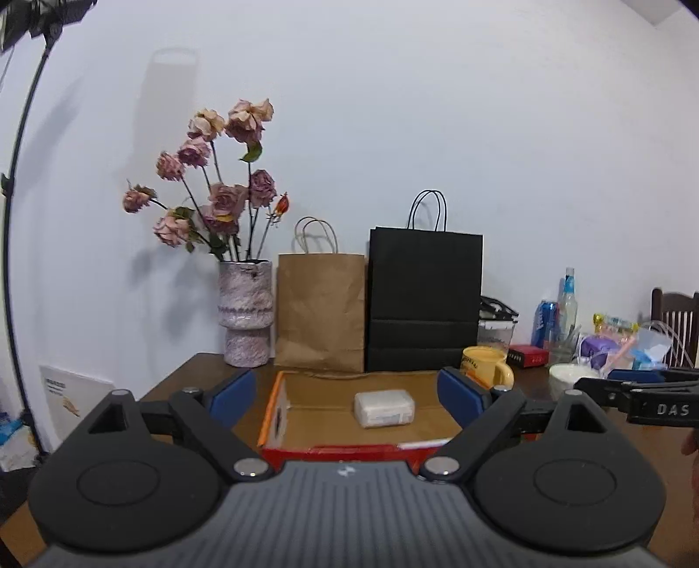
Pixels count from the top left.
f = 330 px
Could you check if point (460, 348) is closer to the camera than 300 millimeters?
no
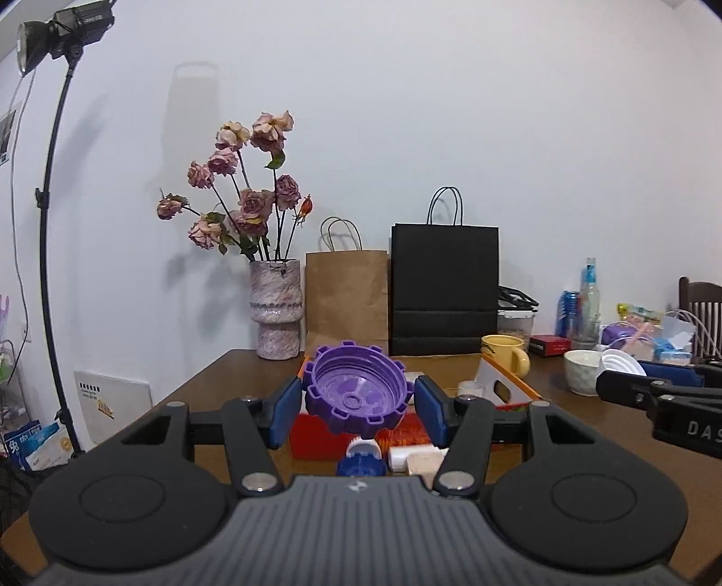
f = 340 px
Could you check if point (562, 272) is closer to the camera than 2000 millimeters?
yes
